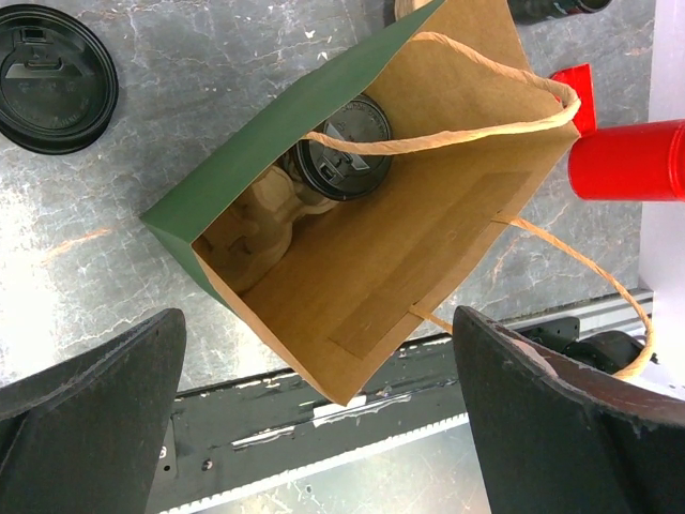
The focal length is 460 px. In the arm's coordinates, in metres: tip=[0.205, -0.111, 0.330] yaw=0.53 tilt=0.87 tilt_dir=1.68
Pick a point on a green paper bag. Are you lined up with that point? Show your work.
Green paper bag: pixel (380, 257)
Going straight down, the gripper lands at: (169, 246)
Error right in the picture ≈ 0.109 m
Error up in the picture ≈ 0.001 m
Picture right, in the arm's axes = (cos(yaw), sin(yaw)) = (cos(0.53), sin(0.53)) = (0.863, 0.506)
Picture up, in the arm's axes = (-sin(yaw), cos(yaw)) = (-0.506, 0.863)
Move = error right * picture right + error up * picture up = 0.109 * (0.863, 0.506) + 0.001 * (-0.506, 0.863) = (0.094, 0.056) m
Goal = tip + move = (0.205, -0.111) + (0.094, 0.056) = (0.299, -0.055) m
Distance to move = sqrt(0.094^2 + 0.056^2) = 0.109 m
Lined up (within 0.02 m)? 0.109 >= 0.02, so no
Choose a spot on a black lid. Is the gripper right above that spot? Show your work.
Black lid: pixel (43, 72)
Going straight down, the gripper lands at: (169, 246)
Error right in the picture ≈ -0.091 m
Error up in the picture ≈ 0.133 m
Picture right, in the arm's axes = (cos(yaw), sin(yaw)) = (cos(0.53), sin(0.53)) = (0.863, 0.506)
Picture up, in the arm's axes = (-sin(yaw), cos(yaw)) = (-0.506, 0.863)
Move = error right * picture right + error up * picture up = -0.091 * (0.863, 0.506) + 0.133 * (-0.506, 0.863) = (-0.146, 0.069) m
Goal = tip + move = (0.205, -0.111) + (-0.146, 0.069) = (0.059, -0.042) m
Distance to move = sqrt((-0.146)^2 + 0.069^2) = 0.161 m
Lined up (within 0.02 m)? 0.161 >= 0.02, so no
